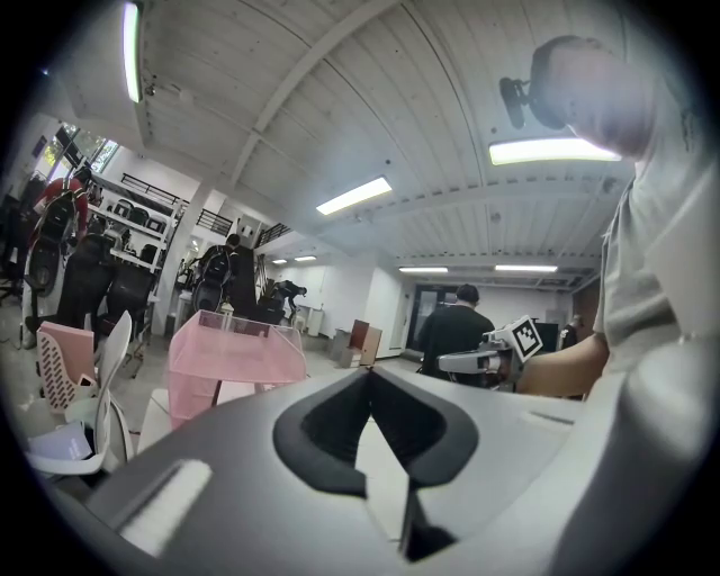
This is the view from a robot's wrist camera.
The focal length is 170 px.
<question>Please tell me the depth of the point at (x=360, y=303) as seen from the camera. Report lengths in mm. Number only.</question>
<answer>4076</answer>
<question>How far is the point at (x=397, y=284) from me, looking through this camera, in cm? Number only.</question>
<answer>482.6</answer>
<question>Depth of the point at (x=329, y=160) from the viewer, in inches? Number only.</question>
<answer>73.8</answer>
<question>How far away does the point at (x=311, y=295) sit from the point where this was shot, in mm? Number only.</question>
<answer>5135</answer>
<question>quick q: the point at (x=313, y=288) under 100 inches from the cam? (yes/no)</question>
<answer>no</answer>
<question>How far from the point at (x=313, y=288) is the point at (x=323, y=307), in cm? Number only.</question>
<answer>81.0</answer>
